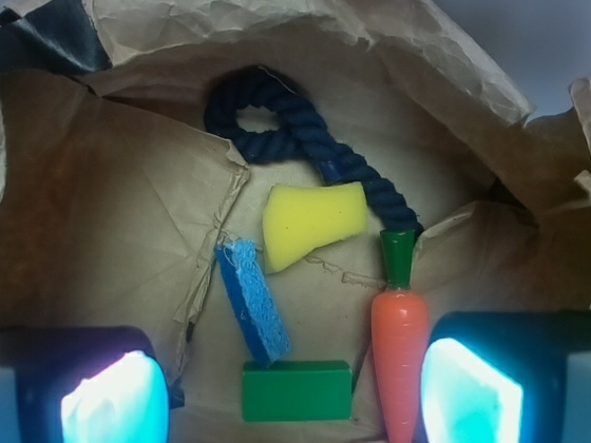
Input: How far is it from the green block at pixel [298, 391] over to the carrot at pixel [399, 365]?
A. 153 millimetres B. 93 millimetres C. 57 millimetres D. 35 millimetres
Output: C
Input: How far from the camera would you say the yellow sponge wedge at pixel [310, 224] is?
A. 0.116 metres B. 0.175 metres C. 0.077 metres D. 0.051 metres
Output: B
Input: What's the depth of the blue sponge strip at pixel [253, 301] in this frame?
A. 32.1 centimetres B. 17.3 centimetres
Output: B
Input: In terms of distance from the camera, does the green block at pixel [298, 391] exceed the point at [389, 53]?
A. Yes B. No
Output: A
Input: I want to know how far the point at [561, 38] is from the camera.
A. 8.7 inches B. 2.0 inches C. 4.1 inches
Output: A
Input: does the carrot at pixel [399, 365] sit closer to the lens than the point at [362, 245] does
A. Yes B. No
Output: A
